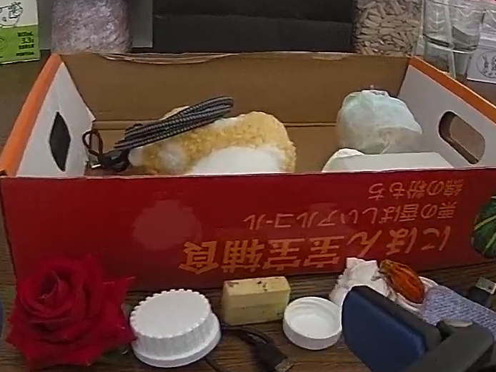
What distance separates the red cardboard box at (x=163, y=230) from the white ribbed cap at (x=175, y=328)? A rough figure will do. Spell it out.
Five centimetres.
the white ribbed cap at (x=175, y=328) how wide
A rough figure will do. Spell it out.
Four centimetres.
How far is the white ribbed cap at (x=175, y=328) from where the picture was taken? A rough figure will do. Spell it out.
Twenty-two centimetres.
